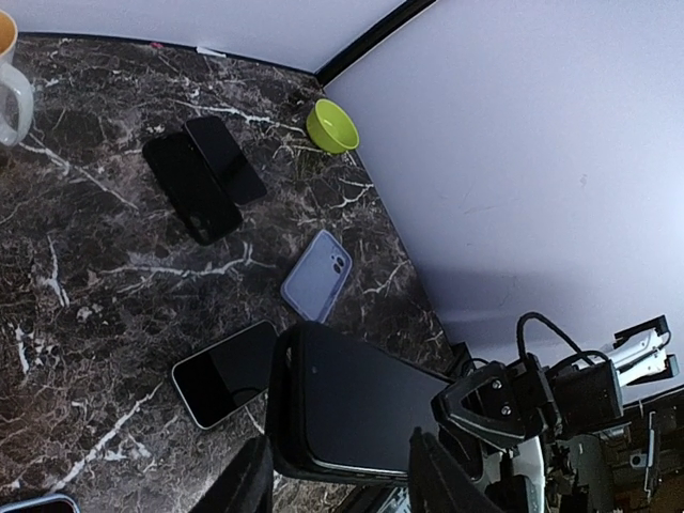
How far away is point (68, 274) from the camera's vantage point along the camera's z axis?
280mm

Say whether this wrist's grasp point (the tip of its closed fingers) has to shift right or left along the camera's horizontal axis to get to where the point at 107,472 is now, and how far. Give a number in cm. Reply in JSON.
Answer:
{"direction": "left", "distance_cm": 19.6}

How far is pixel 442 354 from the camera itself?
70.6 centimetres

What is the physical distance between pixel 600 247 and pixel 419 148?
437mm

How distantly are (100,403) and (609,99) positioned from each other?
0.874 metres

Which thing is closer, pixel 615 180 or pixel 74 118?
pixel 74 118

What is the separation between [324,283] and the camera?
530mm

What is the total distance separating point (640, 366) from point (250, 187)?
58.5cm

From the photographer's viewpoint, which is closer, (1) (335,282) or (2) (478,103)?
(1) (335,282)

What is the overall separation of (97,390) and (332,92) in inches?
32.53

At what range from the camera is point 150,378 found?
303 millimetres

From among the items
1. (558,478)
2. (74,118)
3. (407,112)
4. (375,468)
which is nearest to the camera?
(375,468)

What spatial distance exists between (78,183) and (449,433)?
0.405 m

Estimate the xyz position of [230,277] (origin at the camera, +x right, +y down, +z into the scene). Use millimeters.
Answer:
(-121, 23, 419)

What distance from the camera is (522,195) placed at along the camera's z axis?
2.166ft

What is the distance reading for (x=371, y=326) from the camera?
574 millimetres

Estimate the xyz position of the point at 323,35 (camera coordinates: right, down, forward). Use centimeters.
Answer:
(-2.2, -47.6, 69.0)

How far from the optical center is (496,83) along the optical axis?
63.5 centimetres

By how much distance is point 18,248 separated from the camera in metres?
0.248

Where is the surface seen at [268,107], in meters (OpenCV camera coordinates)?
(-0.113, -0.264, 0.601)

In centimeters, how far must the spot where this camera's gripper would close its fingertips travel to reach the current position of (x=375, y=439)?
7.0

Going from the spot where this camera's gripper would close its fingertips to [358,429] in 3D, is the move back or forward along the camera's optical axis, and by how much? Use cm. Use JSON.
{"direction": "forward", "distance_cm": 5.8}

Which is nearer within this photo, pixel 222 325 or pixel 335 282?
pixel 222 325

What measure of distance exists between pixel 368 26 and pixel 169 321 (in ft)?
2.441

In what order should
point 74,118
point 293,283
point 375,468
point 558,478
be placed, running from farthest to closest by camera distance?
point 558,478 → point 293,283 → point 74,118 → point 375,468

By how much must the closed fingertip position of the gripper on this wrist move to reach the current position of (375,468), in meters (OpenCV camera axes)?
(0.016, 0.039, 0.050)

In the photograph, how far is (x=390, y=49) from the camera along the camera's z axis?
0.747m
